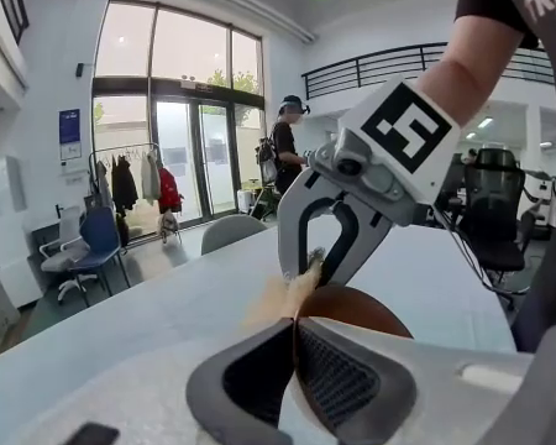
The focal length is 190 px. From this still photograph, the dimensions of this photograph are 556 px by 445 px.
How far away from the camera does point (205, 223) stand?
11.827ft

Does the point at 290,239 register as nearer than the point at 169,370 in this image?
Yes

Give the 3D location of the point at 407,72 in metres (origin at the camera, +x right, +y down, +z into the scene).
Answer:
(2.623, -3.193, 2.733)

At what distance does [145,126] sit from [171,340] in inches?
139.73

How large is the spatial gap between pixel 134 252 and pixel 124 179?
106.4 cm

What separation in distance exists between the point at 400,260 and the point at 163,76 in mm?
4177

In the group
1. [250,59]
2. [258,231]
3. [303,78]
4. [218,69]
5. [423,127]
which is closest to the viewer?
[423,127]

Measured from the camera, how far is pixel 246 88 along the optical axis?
151.12 inches

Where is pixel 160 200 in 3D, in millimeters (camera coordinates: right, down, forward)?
(-1759, -323, 2555)

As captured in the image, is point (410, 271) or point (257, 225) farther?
point (257, 225)

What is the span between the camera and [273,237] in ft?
1.98

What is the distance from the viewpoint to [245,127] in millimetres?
4001

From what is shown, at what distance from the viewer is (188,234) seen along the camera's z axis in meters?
3.07

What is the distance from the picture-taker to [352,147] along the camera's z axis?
5.07 inches

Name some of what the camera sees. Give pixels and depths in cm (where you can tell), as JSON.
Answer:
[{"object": "dark floor", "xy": [147, 270], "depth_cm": 195.4}, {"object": "blue chair", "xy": [98, 240]}, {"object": "coat rack", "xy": [124, 181], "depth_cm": 217.9}, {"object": "railed balcony", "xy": [393, 67], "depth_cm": 288.1}]

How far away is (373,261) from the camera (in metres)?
0.41

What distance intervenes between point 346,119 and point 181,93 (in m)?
3.98

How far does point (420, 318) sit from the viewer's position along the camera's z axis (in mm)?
230
